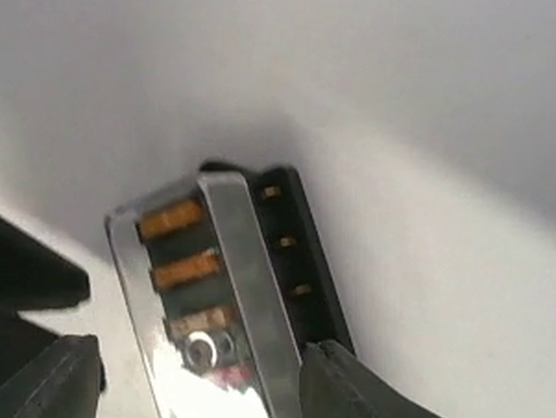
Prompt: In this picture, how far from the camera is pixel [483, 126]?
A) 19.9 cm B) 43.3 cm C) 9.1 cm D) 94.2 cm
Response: A

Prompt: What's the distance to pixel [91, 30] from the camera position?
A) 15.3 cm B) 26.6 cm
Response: B

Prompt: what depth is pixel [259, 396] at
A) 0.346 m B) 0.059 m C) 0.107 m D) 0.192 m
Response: D

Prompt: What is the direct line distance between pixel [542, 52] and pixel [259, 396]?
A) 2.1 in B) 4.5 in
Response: B

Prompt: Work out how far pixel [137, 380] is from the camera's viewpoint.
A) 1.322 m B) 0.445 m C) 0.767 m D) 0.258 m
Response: D

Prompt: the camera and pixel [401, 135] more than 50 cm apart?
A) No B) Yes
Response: A

